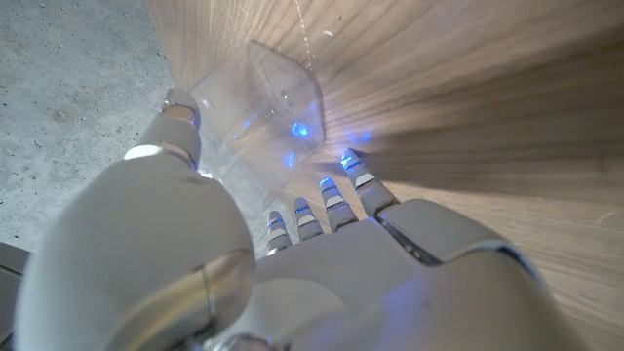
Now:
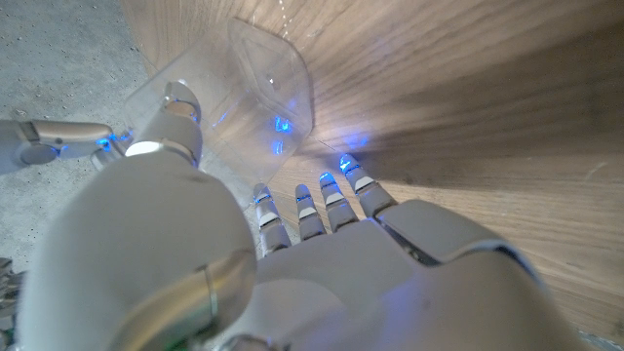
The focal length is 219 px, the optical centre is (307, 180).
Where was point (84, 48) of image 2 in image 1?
[116, 54]
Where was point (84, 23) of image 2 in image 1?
[116, 31]
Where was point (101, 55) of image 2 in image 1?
[131, 60]
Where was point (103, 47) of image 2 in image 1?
[133, 52]
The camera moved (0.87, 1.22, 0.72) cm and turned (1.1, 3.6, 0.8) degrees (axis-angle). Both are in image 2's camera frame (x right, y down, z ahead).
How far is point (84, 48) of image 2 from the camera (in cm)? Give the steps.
Same point in image 1: (116, 54)
Lens distortion: small, but non-square pixels can throw off triangulation
Depth ≈ 49.6 cm
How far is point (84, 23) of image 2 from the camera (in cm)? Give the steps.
Same point in image 1: (116, 31)
Lens distortion: small, but non-square pixels can throw off triangulation
Depth ≈ 48.6 cm
